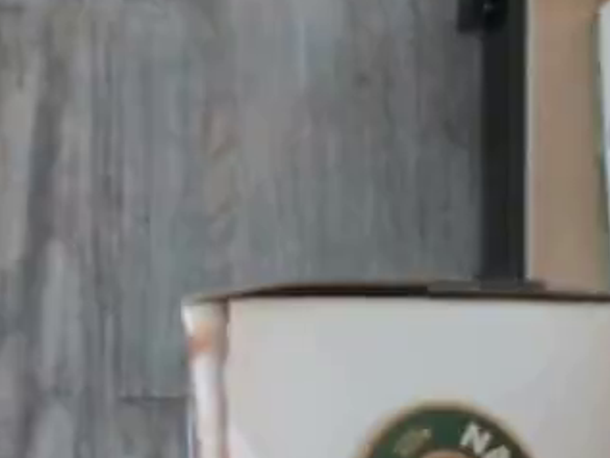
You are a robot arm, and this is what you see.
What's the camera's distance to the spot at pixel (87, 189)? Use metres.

approx. 0.518 metres

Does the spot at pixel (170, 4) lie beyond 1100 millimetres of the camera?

nope

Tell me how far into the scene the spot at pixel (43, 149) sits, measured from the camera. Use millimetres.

approx. 519 millimetres

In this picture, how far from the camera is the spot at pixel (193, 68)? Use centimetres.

approx. 53.2 centimetres

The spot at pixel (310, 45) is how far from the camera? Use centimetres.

approx. 54.0 centimetres

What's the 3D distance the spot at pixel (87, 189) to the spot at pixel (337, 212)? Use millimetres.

approx. 114 millimetres

